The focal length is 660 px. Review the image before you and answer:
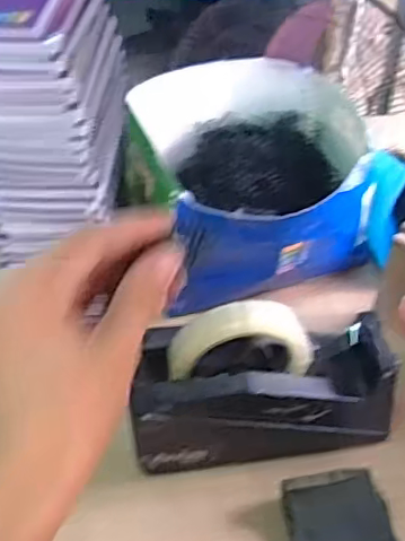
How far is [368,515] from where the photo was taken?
45.4cm

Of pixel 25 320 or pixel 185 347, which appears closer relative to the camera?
pixel 25 320

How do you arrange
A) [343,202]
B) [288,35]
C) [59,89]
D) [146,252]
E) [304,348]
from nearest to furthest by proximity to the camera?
[146,252], [59,89], [304,348], [343,202], [288,35]

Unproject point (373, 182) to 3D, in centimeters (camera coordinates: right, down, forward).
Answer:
(15.6, -7.9, 60.1)

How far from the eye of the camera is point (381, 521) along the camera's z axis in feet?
1.478

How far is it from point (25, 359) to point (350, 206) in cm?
40.3

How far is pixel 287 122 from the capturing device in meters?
0.721

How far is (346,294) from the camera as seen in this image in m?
0.610

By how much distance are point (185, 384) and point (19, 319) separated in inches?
9.18

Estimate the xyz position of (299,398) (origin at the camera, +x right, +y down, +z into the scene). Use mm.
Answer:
(70, 92, 465)

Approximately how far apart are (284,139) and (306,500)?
0.415 m

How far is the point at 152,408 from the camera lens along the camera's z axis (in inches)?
17.15

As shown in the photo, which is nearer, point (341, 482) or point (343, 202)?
point (341, 482)

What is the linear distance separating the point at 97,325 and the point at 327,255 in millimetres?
398

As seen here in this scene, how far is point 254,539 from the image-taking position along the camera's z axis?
0.464 meters

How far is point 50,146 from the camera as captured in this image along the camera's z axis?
46.8 centimetres

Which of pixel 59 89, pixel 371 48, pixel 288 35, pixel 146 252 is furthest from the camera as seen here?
pixel 371 48

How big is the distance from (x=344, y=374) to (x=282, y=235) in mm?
129

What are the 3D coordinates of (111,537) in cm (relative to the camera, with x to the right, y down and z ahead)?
(-6.6, 19.3, 46.5)

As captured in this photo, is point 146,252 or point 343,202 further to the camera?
point 343,202

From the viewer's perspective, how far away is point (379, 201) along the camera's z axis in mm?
621

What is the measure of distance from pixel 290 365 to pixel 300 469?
0.086m

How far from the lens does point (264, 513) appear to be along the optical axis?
47.5 centimetres
